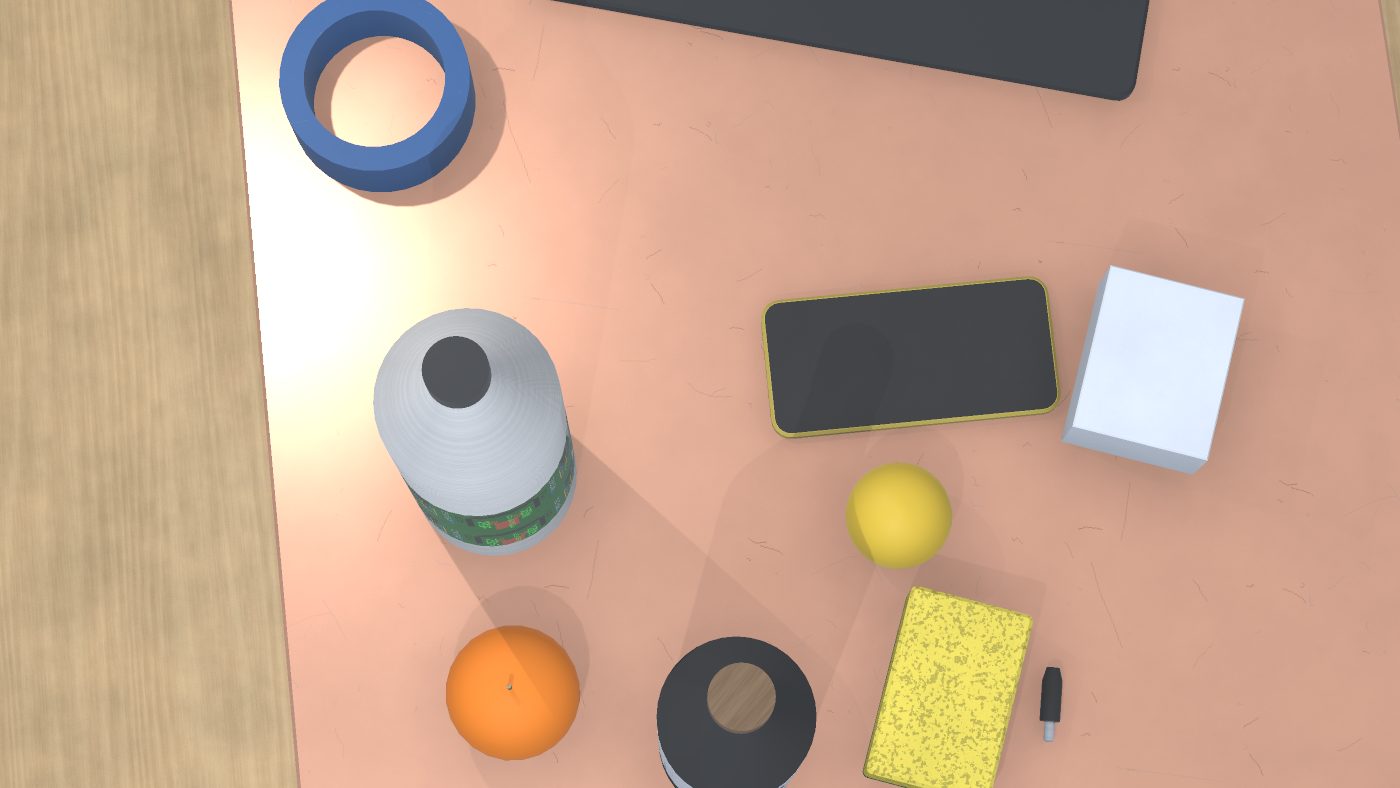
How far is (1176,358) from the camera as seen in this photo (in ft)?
5.41

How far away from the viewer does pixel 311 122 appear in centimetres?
167.1

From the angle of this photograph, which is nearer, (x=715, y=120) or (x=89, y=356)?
(x=715, y=120)

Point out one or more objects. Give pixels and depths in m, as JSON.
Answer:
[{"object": "box", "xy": [1153, 370], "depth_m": 1.648}, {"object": "ball", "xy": [898, 515], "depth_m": 1.627}]

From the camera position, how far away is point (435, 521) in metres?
1.61

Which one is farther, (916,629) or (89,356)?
(89,356)

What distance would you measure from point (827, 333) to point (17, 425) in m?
0.87

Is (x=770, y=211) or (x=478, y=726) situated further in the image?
(x=770, y=211)

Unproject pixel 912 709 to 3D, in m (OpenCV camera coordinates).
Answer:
(0.111, 0.165, 1.627)

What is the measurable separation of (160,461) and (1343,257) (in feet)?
3.24

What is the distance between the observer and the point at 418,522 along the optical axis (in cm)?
168.2

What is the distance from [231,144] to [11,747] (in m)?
0.48

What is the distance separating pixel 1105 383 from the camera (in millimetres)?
1646

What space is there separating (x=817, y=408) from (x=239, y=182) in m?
0.82

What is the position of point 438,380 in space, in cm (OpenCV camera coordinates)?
(-11.6, -0.6, 137.9)

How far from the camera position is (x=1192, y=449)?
164.0cm

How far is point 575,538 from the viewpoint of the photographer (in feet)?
5.51

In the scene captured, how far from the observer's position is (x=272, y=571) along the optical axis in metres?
2.32
